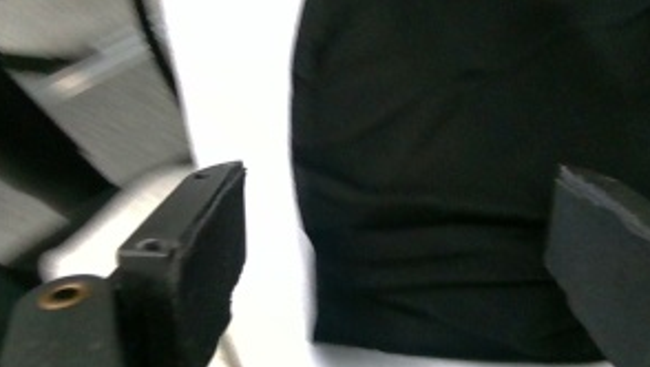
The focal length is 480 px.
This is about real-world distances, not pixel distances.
measured distance pixel x=500, y=292 to pixel x=270, y=100 ... 8.7cm
farther of pixel x=270, y=100 and pixel x=359, y=312 ... Pixel x=270, y=100
pixel x=578, y=361 depth (from camera) ... 9.7cm
farther from camera (pixel x=500, y=292 vs pixel x=184, y=235) ... Pixel x=500, y=292
